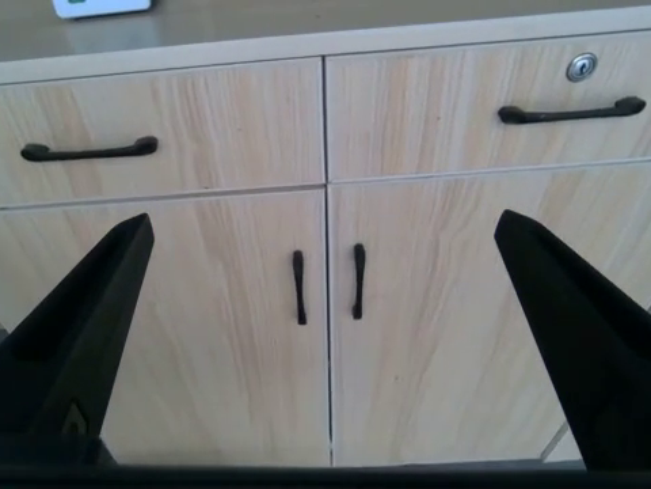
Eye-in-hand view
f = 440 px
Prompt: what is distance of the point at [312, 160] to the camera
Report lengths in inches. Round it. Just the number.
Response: 17

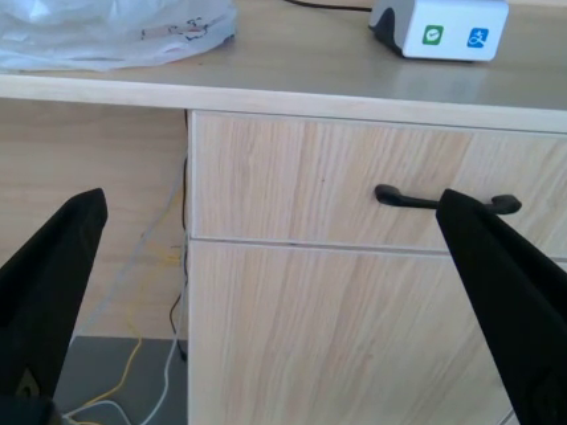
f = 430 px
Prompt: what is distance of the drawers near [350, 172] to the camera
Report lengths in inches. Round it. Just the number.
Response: 14

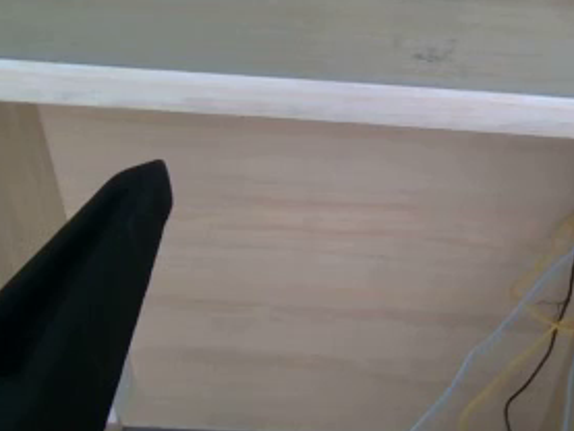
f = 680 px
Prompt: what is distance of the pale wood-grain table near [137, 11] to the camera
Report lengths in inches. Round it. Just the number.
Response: 12

